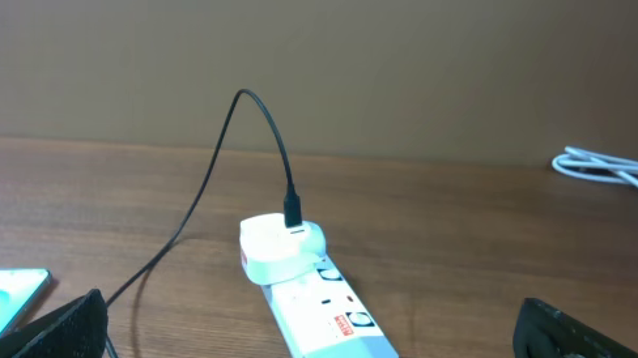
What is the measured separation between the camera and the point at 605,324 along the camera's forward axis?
1.170ft

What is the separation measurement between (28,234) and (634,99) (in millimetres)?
771

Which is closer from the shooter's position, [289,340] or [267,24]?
[289,340]

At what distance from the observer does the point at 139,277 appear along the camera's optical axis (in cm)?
38.5

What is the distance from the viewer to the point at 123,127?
651 mm

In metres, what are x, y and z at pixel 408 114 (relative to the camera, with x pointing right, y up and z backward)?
(0.130, 0.094, -0.614)

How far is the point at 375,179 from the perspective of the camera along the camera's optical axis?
580mm

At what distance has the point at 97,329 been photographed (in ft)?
0.300

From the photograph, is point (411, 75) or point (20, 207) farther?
point (411, 75)

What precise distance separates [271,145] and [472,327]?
399mm

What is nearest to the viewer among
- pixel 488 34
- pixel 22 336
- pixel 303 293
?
pixel 22 336

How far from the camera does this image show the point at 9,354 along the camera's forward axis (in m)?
0.066

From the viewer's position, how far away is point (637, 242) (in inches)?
18.42

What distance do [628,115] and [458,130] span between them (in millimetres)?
233

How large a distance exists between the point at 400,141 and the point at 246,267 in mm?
361

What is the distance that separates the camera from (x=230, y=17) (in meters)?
0.563

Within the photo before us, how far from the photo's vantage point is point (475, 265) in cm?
42.0

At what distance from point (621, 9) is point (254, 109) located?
19.70 inches

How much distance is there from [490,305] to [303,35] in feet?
1.310

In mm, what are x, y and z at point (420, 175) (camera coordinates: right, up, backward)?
(141, 5, -593)

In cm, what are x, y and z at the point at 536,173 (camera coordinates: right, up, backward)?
(31.4, 0.9, -61.6)

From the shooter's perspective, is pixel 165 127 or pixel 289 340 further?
pixel 165 127

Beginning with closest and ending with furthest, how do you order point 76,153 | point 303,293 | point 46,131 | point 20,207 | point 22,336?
point 22,336, point 303,293, point 20,207, point 76,153, point 46,131
